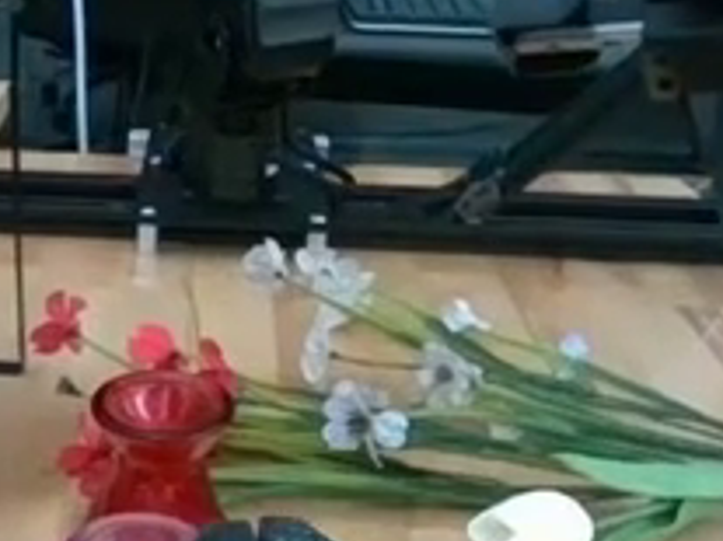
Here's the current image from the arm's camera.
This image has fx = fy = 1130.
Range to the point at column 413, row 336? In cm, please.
64.8

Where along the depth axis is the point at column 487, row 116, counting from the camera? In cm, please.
106.0

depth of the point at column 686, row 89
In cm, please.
45.6

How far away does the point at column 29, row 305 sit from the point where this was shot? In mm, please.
632

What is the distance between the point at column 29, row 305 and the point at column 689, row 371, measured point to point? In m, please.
0.361

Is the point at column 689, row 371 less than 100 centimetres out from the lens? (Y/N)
Y

